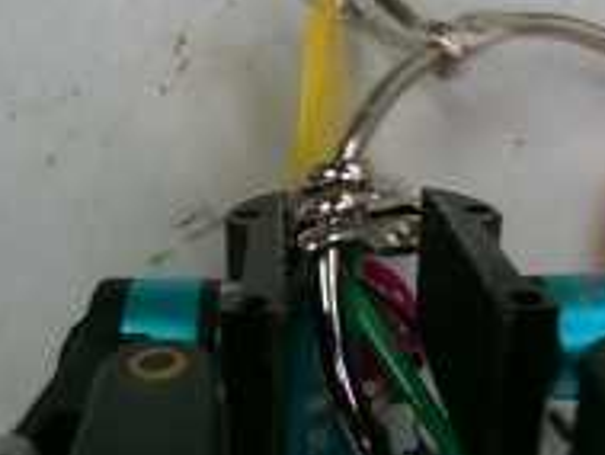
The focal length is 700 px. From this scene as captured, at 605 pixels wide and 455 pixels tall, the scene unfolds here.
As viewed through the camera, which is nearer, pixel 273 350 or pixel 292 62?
pixel 273 350

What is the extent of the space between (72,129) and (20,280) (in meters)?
0.029

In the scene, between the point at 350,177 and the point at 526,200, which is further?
the point at 526,200

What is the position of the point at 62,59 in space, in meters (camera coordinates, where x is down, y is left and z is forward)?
(-0.032, 0.046, 0.131)

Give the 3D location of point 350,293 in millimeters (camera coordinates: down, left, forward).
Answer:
(9, -6, 95)

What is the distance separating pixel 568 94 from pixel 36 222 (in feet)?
0.329

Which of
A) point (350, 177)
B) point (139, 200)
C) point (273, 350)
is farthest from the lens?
point (139, 200)

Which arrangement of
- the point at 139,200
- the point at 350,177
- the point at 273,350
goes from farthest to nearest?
the point at 139,200
the point at 350,177
the point at 273,350

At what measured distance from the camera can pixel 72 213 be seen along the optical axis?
125mm

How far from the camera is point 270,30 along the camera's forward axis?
13.3cm

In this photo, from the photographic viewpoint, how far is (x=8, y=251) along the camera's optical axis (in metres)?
0.123

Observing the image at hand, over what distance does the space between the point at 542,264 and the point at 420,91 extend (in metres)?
0.038

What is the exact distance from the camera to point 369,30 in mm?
132

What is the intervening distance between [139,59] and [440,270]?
0.074 metres

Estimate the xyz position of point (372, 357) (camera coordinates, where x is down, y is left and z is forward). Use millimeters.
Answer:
(18, -10, 96)

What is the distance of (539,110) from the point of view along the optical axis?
129 millimetres

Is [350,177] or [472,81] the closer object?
[350,177]

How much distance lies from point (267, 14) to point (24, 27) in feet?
0.155

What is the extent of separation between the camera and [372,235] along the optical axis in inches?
3.86

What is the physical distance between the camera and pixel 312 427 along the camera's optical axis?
0.091 meters

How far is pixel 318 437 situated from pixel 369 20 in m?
0.079

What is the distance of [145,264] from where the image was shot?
12.3cm

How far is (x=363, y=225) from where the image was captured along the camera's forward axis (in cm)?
9.8
